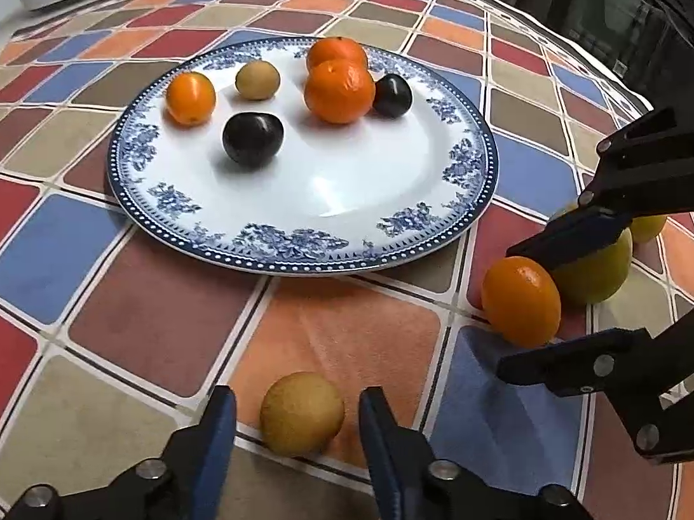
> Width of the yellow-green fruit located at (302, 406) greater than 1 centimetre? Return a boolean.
True
